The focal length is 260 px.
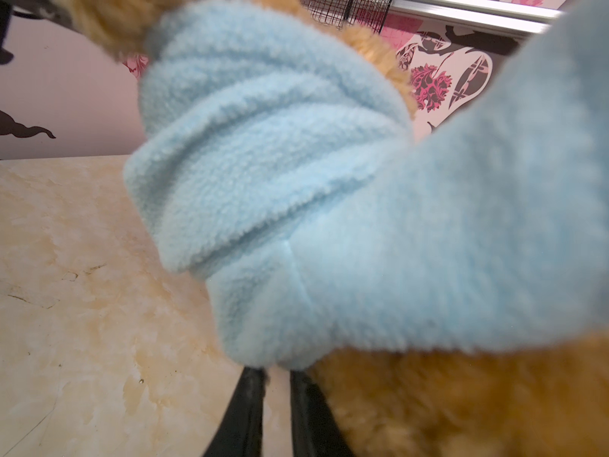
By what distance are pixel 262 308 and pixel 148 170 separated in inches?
1.74

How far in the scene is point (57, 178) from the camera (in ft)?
1.20

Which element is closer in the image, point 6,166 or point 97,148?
point 6,166

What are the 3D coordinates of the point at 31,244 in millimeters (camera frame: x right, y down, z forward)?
(-320, 18, 264)

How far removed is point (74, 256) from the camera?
275mm

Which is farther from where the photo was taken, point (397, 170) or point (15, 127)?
point (15, 127)

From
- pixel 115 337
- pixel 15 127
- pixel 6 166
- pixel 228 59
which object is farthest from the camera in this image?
pixel 15 127

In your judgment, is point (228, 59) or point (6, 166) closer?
point (228, 59)

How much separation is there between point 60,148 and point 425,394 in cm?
67.8

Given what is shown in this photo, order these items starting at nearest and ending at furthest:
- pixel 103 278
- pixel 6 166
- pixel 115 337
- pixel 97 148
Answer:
pixel 115 337 → pixel 103 278 → pixel 6 166 → pixel 97 148

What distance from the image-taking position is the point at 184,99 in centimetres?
5.7

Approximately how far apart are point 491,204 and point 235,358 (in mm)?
70

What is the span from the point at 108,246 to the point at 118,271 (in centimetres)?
4.7

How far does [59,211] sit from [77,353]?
0.22m

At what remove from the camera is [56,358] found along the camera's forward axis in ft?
0.65

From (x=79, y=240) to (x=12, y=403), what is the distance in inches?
7.14

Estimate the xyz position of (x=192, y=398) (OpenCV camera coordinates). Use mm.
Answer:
(-99, 138, 219)

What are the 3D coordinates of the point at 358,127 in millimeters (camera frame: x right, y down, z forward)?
(13, -23, 64)

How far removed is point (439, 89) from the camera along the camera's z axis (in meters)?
0.51

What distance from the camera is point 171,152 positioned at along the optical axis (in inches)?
2.33

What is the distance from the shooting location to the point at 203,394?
0.23 m

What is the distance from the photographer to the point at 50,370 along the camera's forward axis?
0.622 ft

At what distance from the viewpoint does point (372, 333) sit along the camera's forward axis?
0.05 m
